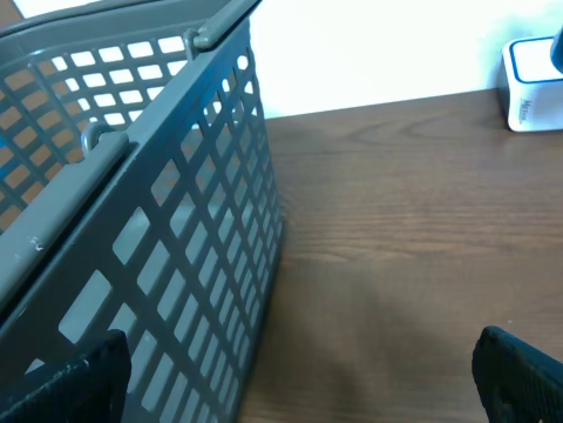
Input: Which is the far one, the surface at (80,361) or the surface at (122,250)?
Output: The surface at (122,250).
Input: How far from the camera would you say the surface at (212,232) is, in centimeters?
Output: ~24.7 cm.
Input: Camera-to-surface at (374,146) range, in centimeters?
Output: ~56.7 cm.
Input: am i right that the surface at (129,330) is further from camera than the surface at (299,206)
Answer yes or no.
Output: No.
